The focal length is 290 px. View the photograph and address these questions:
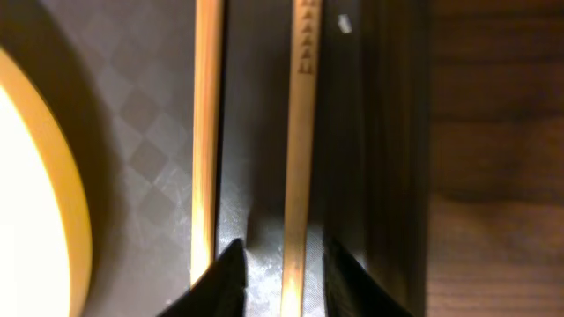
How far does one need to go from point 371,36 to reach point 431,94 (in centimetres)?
2.5

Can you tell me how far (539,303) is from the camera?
9.5cm

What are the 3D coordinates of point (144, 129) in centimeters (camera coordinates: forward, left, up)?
(9.8, 4.7, 0.9)

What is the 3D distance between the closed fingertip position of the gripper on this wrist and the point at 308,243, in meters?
0.012

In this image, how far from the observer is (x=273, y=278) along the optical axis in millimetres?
104

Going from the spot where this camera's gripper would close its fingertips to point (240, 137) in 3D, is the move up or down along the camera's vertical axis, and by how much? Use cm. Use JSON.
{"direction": "up", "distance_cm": 4.1}

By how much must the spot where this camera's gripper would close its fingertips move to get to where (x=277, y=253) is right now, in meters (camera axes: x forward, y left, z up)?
(0.007, 0.001, 0.001)

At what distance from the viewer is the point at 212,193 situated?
9.8 centimetres

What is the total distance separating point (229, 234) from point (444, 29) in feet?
0.310

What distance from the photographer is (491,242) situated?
9.3 centimetres

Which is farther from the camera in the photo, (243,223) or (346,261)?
(243,223)

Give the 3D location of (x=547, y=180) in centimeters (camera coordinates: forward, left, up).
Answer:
(8.7, -8.2, -0.7)

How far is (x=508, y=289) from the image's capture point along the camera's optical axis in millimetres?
96

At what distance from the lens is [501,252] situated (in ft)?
0.307

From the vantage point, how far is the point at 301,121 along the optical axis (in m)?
0.089

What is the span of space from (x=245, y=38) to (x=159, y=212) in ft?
0.223

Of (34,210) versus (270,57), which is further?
(34,210)

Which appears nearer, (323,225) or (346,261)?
(346,261)

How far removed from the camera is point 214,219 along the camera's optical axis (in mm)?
101

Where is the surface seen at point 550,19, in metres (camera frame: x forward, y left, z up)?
(0.079, -0.075, 0.038)

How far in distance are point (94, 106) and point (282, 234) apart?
0.079 metres

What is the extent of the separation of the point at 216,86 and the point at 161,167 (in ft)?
0.115

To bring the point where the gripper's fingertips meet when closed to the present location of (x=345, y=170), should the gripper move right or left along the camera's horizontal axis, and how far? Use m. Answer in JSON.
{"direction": "right", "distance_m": 0.022}

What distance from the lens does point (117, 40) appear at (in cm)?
9.3

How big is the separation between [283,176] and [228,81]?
0.035m
